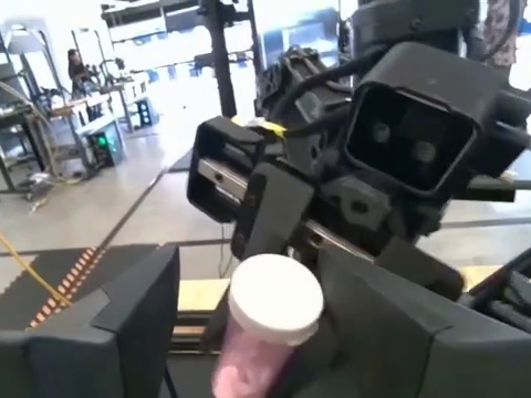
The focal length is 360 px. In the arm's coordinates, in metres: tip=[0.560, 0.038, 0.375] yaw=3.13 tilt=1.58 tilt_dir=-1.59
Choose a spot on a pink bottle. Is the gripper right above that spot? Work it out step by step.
Pink bottle: at (276, 299)
Going straight down, the gripper lands at: (248, 265)
Error right in the image ≈ 0.006 m
Error up in the image ≈ -0.014 m
Image right, in the arm's axes = (cos(yaw), sin(yaw)) = (cos(3.13), sin(3.13)) = (-1.000, 0.012)
Image up, in the arm's axes = (-sin(yaw), cos(yaw)) = (-0.012, -1.000)
Move = error right × image right + error up × image up = 0.006 × (-1.000, 0.012) + (-0.014) × (-0.012, -1.000) = (-0.006, 0.014) m
Target = tip + move = (0.560, 0.038) + (-0.006, 0.014) = (0.554, 0.052) m
Length of the move = √((-0.006)² + 0.014²) = 0.015 m
Lined up (within 0.02 m)? 0.015 < 0.02, so yes
